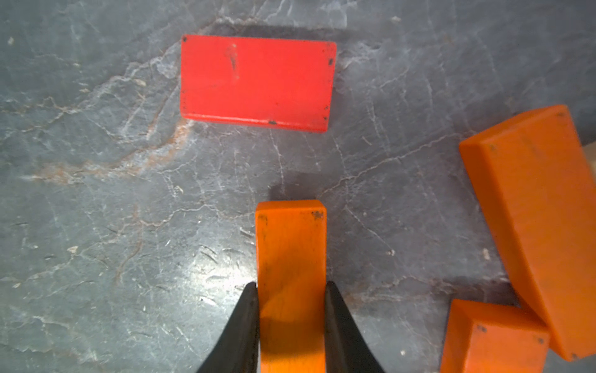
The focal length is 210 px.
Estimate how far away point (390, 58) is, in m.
0.091
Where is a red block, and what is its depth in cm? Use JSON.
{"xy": [251, 80], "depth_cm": 8.3}
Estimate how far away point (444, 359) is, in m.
0.101
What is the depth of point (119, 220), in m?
0.113
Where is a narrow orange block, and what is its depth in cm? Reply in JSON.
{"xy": [290, 228], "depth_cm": 8.3}
